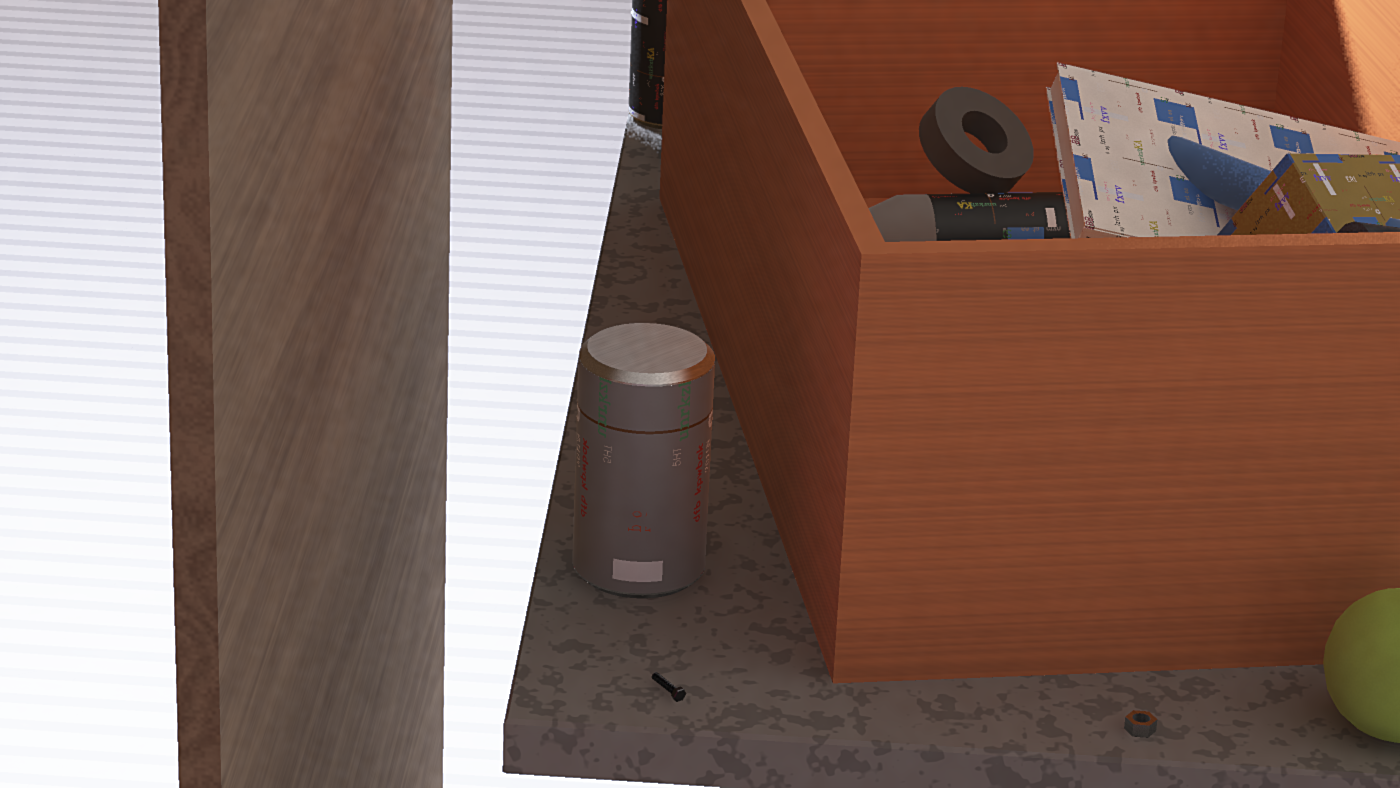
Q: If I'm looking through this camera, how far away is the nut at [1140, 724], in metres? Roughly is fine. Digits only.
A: 1.6
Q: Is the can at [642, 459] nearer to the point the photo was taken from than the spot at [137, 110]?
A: Yep.
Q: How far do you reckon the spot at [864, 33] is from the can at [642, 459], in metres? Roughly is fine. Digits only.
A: 0.5
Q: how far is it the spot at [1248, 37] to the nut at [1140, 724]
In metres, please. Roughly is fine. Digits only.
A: 0.7
